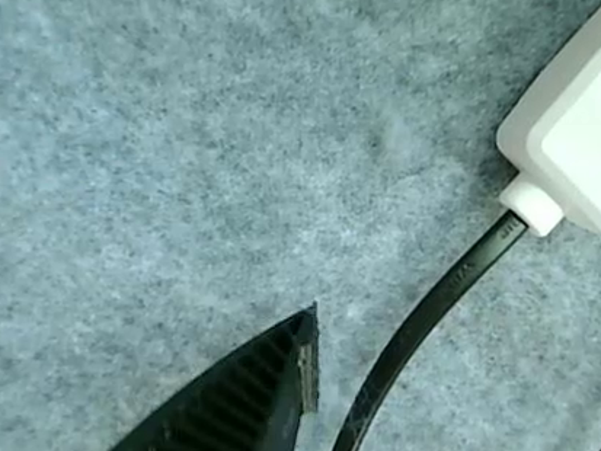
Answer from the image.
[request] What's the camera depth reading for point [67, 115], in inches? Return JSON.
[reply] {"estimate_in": 4.8}
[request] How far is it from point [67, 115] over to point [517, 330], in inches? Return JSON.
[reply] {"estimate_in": 3.9}
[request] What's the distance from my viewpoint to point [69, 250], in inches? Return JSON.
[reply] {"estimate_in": 5.0}
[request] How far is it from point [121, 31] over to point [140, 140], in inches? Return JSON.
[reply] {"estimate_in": 0.8}
